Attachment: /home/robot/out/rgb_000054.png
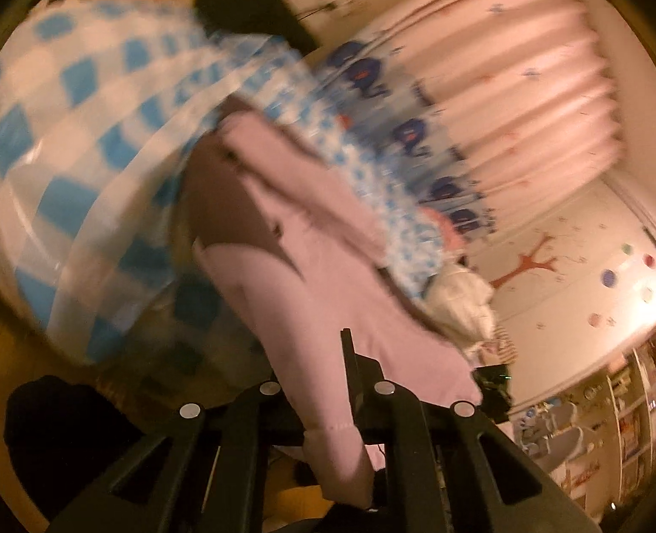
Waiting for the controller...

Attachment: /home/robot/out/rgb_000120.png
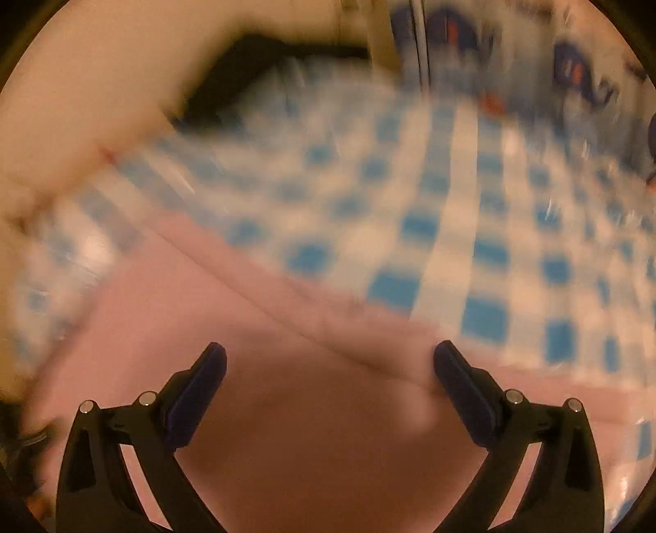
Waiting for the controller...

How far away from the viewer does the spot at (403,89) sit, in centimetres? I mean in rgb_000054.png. approx. 107.0 centimeters
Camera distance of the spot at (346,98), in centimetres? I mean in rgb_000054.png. approx. 114.5 centimeters
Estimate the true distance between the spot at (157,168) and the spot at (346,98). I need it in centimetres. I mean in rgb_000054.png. approx. 117.7 centimeters
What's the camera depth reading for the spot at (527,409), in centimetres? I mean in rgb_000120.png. approx. 5.7 centimeters
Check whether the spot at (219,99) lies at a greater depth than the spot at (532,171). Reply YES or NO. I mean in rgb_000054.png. NO
